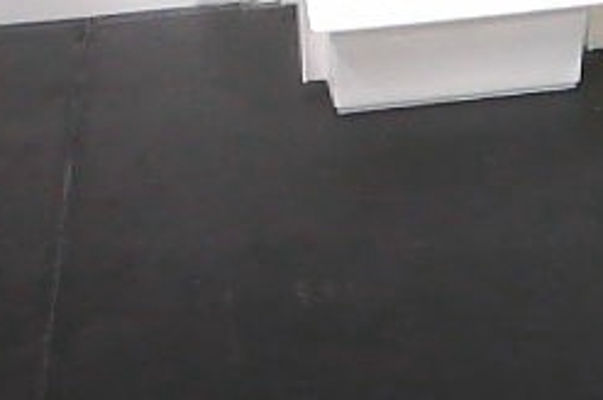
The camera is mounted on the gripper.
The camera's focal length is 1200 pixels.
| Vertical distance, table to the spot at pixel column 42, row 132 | 0.0 centimetres |
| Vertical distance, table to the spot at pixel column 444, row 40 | 3.7 centimetres |
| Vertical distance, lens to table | 25.2 centimetres |
